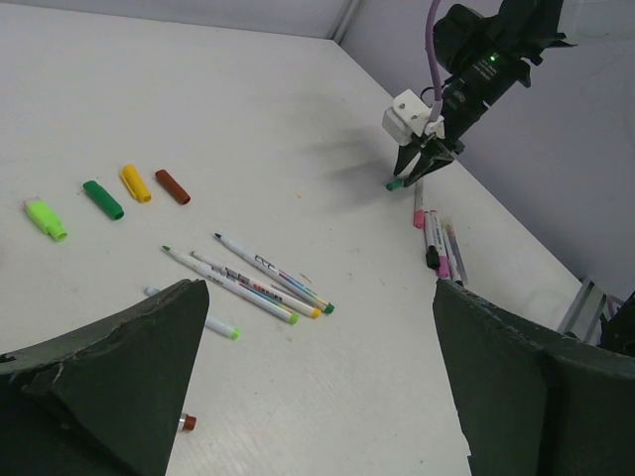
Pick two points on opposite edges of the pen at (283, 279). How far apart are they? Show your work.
Real size ≈ 13.4 cm
Edges: (215, 233), (331, 311)
Size in pixels = √((331 − 215)² + (311 − 233)²) = 140 px
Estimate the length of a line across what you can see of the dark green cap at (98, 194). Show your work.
Real size ≈ 4.4 cm
Edges: (86, 182), (121, 217)
Size in pixels = √((121 − 86)² + (217 − 182)²) = 49 px
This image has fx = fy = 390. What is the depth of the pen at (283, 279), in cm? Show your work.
Depth = focal length × real size / size in pixels = 390 × 13.4 / 140 = 37.3 cm
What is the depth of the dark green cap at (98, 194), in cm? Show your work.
Depth = focal length × real size / size in pixels = 390 × 4.4 / 49 = 35.0 cm
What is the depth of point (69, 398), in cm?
7.0
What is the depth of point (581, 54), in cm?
60.8
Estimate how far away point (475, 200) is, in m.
0.67
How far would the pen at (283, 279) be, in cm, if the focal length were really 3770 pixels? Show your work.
Depth = focal length × real size / size in pixels = 3770 × 13.4 / 140 = 360.8 cm
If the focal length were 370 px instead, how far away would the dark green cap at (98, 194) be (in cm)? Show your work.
Depth = focal length × real size / size in pixels = 370 × 4.4 / 49 = 33.2 cm
